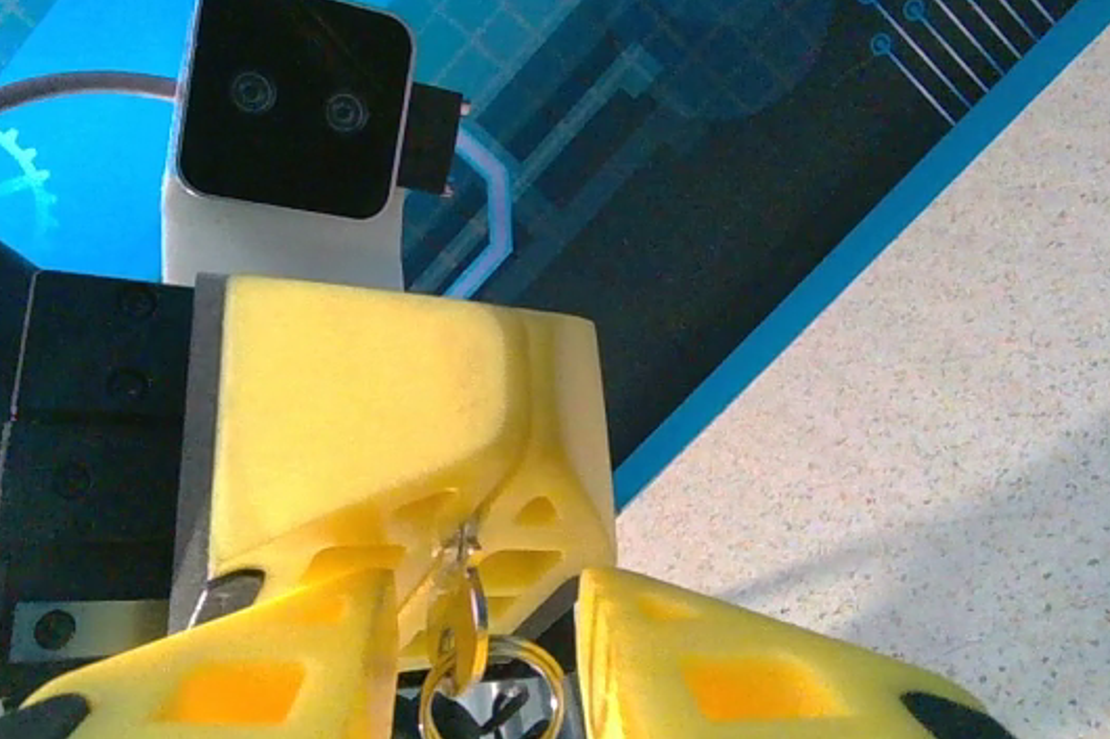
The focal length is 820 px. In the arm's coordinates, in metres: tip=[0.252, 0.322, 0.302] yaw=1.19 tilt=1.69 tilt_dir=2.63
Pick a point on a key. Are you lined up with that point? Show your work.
Key: pixel (463, 614)
Where the gripper would land if it went straight down: (486, 608)
Offset right in the picture ≈ -0.005 m
Offset up in the picture ≈ 0.004 m
Picture right, in the arm's axes = (cos(yaw), sin(yaw)) = (cos(1.19), sin(1.19)) = (0.372, 0.928)
Picture up, in the arm's axes = (-sin(yaw), cos(yaw)) = (-0.928, 0.372)
Move = offset right × picture right + offset up × picture up = -0.005 × (0.372, 0.928) + 0.004 × (-0.928, 0.372) = (-0.006, -0.003) m
New position = tip + move = (0.252, 0.322) + (-0.006, -0.003) = (0.246, 0.319) m
Distance to move = √((-0.006)² + (-0.003)²) = 0.007 m
Lined up (within 0.02 m)? 0.007 < 0.02, so yes
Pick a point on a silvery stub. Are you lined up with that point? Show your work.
Silvery stub: pixel (463, 541)
Where the gripper would land if it went straight down: (486, 608)
Offset right in the picture ≈ 0.005 m (measured in the arm's xy plane; from this camera angle, the point appears left of the landing spot)
Offset up in the picture ≈ -0.002 m
Picture right, in the arm's axes = (cos(yaw), sin(yaw)) = (cos(1.19), sin(1.19)) = (0.372, 0.928)
Picture up, in the arm's axes = (-sin(yaw), cos(yaw)) = (-0.928, 0.372)
Move = offset right × picture right + offset up × picture up = 0.005 × (0.372, 0.928) + (-0.002) × (-0.928, 0.372) = (0.004, 0.004) m
New position = tip + move = (0.252, 0.322) + (0.004, 0.004) = (0.256, 0.326) m
Distance to move = √(0.004² + 0.004²) = 0.006 m
Lined up (within 0.02 m)? 0.006 < 0.02, so yes
